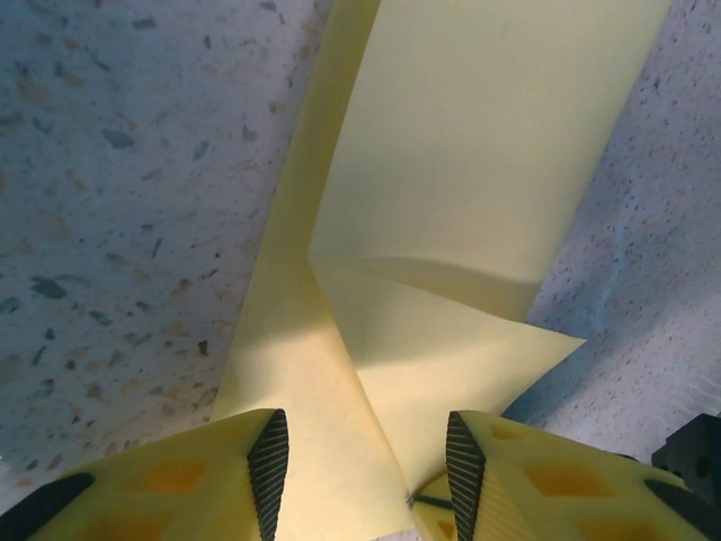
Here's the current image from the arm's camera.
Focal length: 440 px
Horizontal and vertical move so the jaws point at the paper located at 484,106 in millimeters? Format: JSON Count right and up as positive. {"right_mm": 29, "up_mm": 59}
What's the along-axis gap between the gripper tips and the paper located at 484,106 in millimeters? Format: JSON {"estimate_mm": 50}
